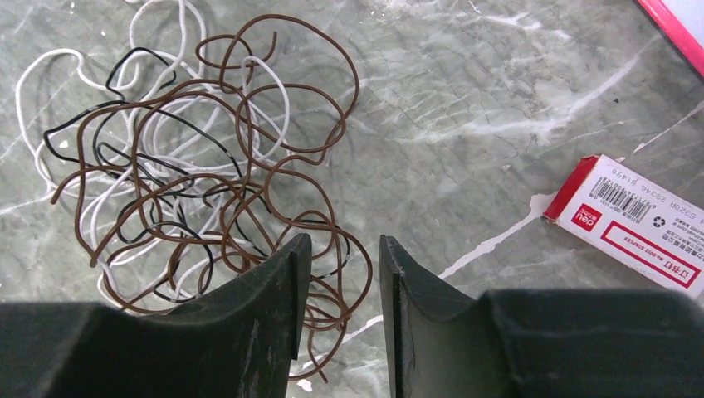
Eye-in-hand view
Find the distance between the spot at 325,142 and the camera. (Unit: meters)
0.195
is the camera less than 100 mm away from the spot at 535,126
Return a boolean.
False
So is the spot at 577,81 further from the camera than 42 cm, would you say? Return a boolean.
False
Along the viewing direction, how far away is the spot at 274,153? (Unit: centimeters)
20.0
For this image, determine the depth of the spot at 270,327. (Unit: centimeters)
7.8
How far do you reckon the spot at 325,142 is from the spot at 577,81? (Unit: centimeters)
13.1
